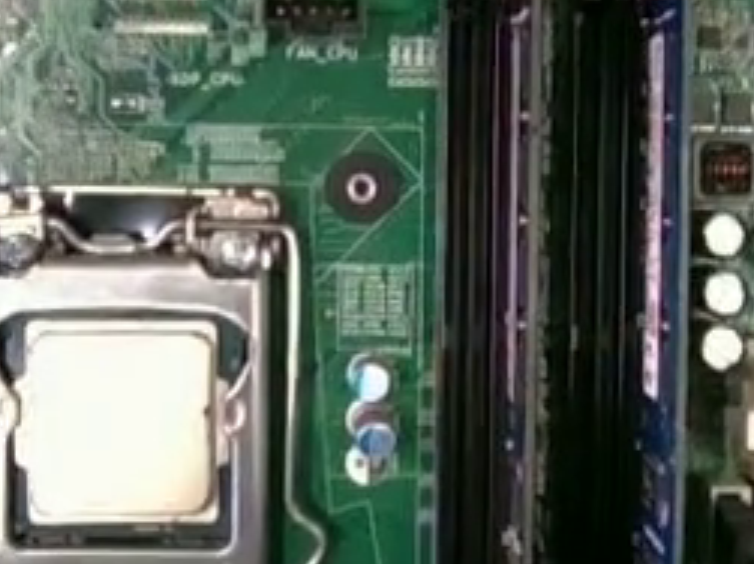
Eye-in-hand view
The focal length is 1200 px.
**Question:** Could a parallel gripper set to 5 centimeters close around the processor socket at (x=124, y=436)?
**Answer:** Yes

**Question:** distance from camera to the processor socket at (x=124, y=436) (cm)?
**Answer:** Roughly 19.0 centimeters from the viewpoint.

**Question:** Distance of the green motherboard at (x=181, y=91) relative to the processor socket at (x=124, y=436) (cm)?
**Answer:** It comes to 5.6 centimeters.

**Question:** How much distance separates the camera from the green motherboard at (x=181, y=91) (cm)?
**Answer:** Roughly 19.4 centimeters from the viewpoint.

